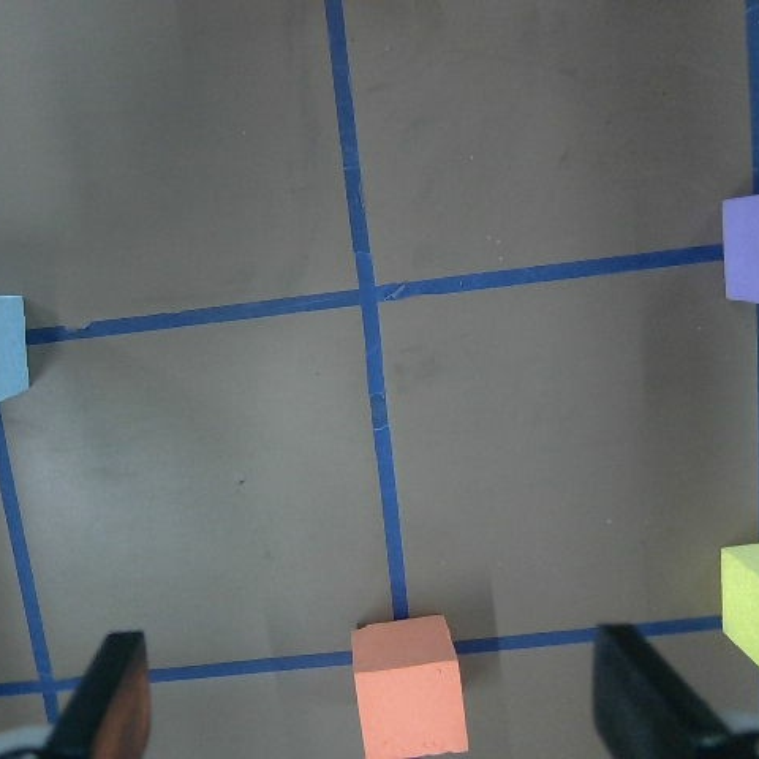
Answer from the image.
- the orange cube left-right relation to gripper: right
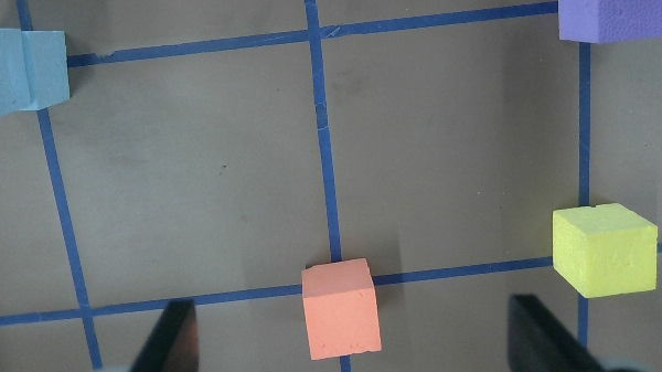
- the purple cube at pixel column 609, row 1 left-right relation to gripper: right
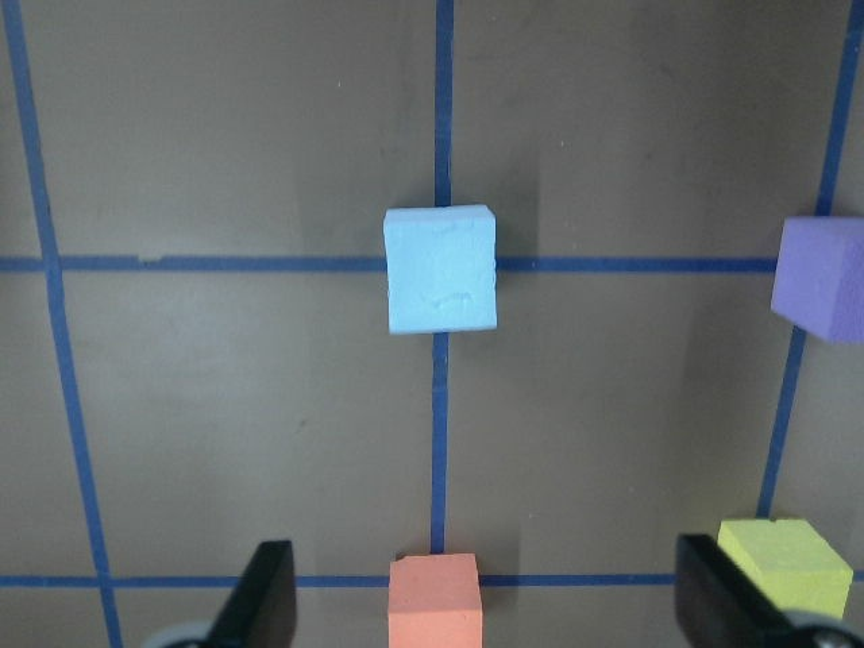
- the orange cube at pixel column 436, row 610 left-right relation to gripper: left
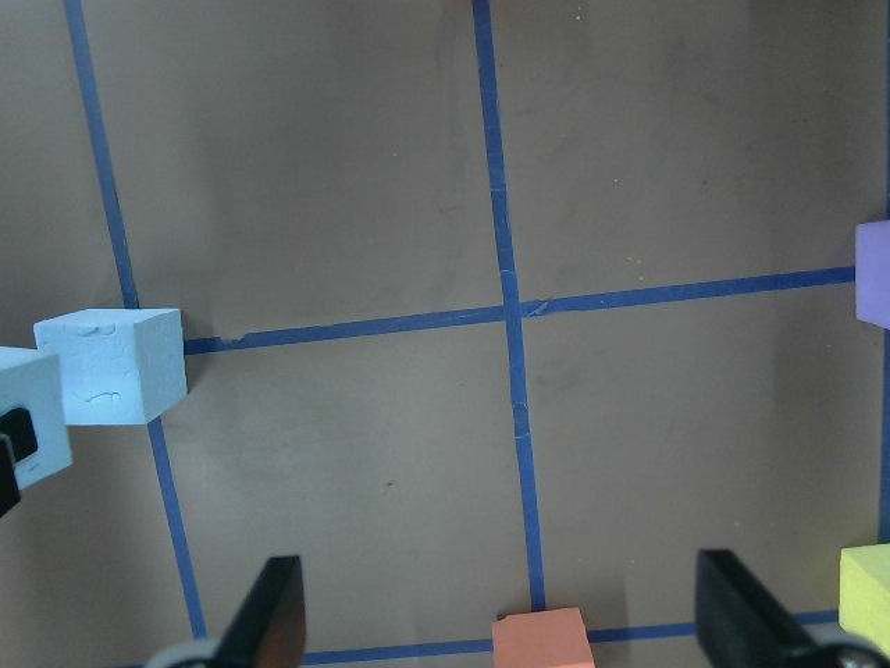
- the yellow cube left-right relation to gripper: right
